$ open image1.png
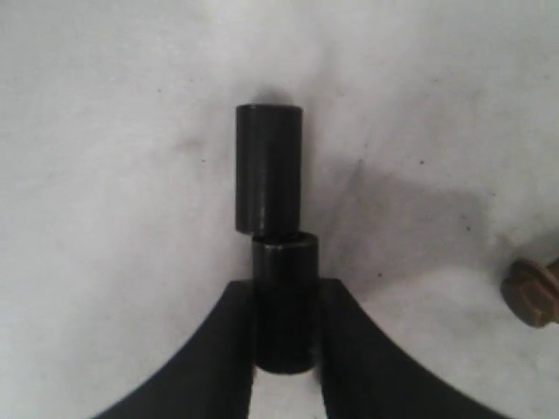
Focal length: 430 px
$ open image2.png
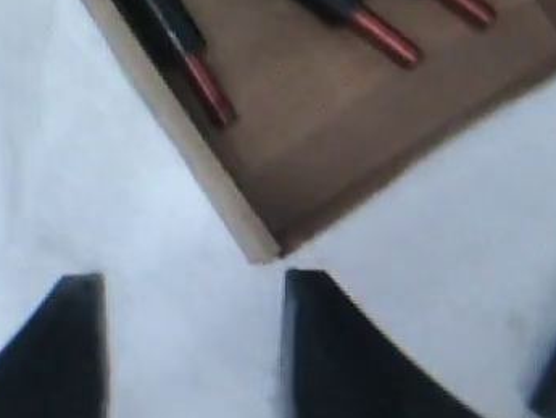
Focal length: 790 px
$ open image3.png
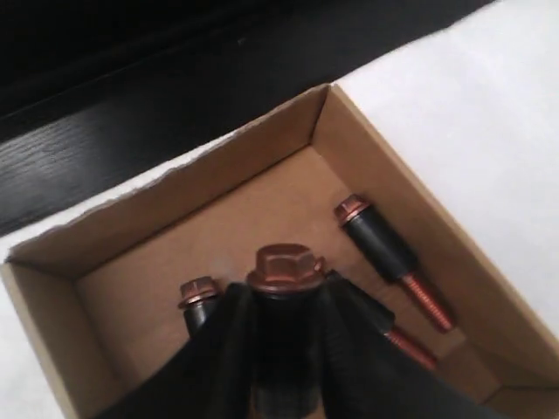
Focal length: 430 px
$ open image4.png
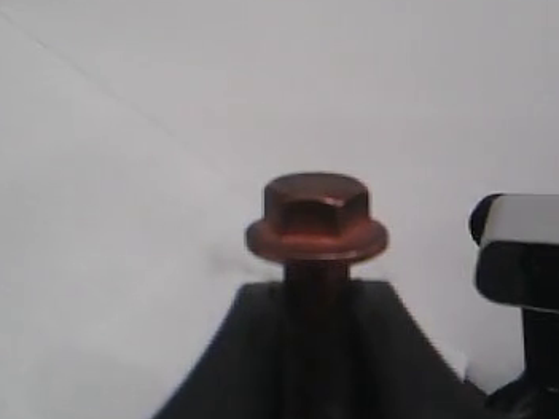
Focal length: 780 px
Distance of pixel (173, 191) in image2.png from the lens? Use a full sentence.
Along the camera's viewing axis, pixel (173, 191) in image2.png is 28.1cm out.
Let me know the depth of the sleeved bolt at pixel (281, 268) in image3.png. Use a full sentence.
The camera sees the sleeved bolt at pixel (281, 268) in image3.png at a depth of 10.1cm.
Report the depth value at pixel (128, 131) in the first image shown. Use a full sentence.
By my estimate, pixel (128, 131) in the first image shown is 12.4cm from the camera.
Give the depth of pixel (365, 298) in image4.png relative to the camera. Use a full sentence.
The distance between the lens and pixel (365, 298) in image4.png is 10.9cm.
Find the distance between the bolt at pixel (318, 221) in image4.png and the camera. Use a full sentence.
The camera sees the bolt at pixel (318, 221) in image4.png at a depth of 10.4cm.
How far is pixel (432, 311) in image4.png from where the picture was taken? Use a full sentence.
Looking through the camera, pixel (432, 311) in image4.png is about 70.4cm away.
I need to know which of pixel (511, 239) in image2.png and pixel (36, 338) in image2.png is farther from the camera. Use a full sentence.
For pixel (511, 239) in image2.png versus pixel (36, 338) in image2.png, the deeper object is pixel (511, 239) in image2.png.
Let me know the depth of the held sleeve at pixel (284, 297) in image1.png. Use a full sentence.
From where the picture was taken, the held sleeve at pixel (284, 297) in image1.png is about 10.8cm away.
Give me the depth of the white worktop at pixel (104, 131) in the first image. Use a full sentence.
Along the camera's viewing axis, the white worktop at pixel (104, 131) in the first image is 12.4cm out.
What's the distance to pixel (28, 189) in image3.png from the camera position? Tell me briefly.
From the lens, pixel (28, 189) in image3.png is about 18.9cm away.
